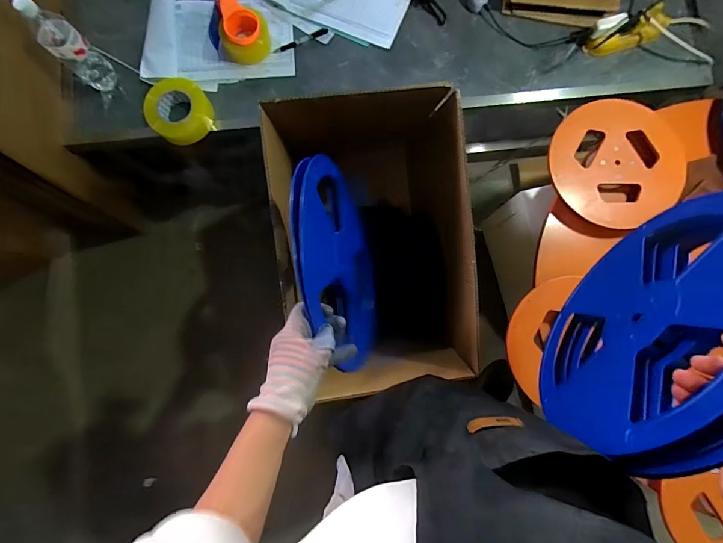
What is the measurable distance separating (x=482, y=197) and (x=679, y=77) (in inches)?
23.73

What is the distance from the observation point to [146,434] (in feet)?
4.41

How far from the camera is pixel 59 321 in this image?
4.271 ft

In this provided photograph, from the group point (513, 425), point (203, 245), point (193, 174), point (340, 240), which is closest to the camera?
point (513, 425)

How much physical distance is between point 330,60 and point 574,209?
649 mm

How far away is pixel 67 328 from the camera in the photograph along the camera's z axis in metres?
1.27

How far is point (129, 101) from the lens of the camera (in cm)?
91.4

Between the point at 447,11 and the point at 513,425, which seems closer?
the point at 513,425

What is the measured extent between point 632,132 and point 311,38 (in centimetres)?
75.0

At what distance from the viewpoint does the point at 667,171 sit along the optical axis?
769 millimetres

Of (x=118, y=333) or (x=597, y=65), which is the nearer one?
(x=597, y=65)

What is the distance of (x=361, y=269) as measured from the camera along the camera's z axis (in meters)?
0.65

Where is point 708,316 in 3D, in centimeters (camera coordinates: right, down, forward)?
(32.2, 4.2, 34.7)

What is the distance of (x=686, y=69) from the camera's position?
0.89 meters

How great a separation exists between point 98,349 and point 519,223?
1411 mm

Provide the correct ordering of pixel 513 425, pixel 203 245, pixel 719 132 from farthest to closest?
pixel 203 245, pixel 719 132, pixel 513 425

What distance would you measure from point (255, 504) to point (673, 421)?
0.38m

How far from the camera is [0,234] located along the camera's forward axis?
3.813 feet

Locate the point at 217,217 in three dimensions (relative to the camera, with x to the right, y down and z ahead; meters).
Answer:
(-0.479, -0.181, 1.241)

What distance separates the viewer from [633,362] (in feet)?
1.32

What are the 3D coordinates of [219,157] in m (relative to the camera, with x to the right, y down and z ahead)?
(-0.422, -0.338, 1.107)

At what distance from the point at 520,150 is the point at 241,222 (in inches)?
38.18

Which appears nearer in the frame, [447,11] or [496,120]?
[447,11]
